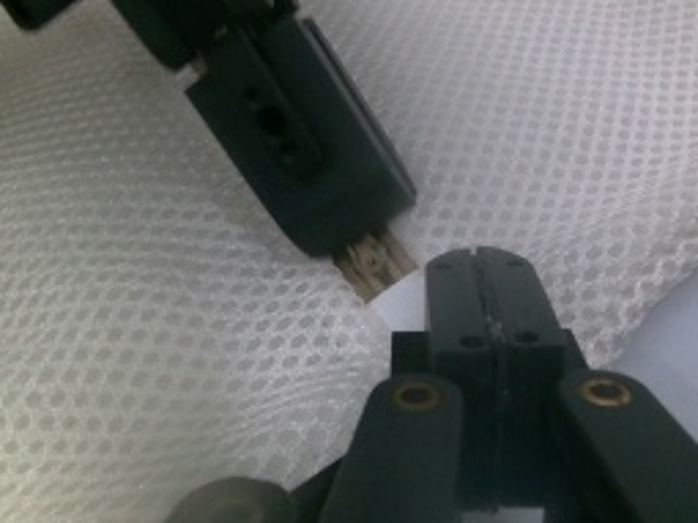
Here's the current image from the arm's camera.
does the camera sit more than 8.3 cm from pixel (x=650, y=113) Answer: yes
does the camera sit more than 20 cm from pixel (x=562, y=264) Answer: no
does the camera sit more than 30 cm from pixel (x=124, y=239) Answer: no
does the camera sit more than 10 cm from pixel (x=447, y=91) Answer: yes
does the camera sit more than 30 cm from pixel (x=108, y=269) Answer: no
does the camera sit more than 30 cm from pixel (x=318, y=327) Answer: no
